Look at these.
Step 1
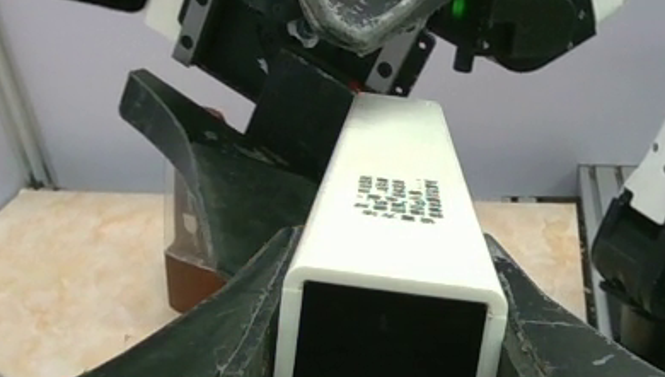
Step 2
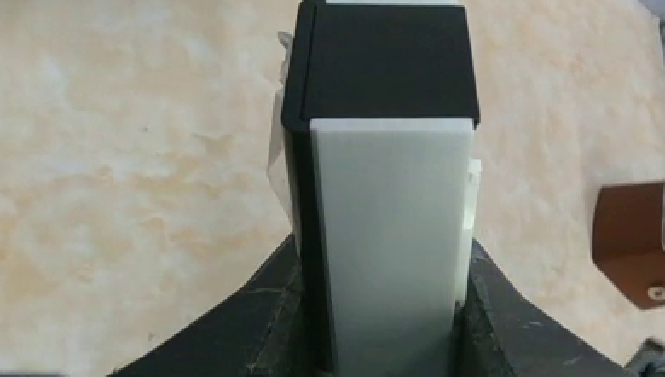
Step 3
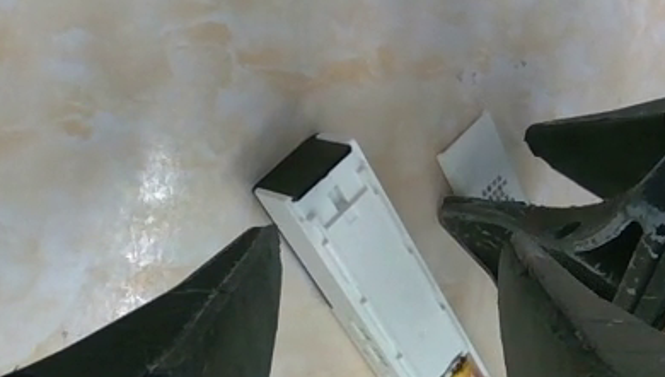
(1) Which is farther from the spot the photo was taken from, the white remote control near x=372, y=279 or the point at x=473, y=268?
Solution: point at x=473, y=268
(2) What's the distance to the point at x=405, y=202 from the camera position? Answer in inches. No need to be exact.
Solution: 10
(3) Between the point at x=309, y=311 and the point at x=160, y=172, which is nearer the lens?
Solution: point at x=160, y=172
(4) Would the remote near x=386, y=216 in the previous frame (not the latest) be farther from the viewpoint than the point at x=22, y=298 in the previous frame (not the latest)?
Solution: No.
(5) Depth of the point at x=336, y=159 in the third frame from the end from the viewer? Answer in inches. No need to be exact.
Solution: 6
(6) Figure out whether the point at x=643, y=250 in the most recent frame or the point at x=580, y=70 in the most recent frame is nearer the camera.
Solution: point at x=643, y=250 in the most recent frame
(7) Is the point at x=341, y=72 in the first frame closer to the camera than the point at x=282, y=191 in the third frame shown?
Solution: No.
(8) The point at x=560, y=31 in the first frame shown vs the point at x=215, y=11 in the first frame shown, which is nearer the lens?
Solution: point at x=215, y=11 in the first frame shown
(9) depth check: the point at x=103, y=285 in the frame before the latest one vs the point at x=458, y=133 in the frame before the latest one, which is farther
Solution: point at x=103, y=285 in the frame before the latest one
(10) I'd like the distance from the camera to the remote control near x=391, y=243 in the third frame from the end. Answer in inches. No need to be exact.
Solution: 4
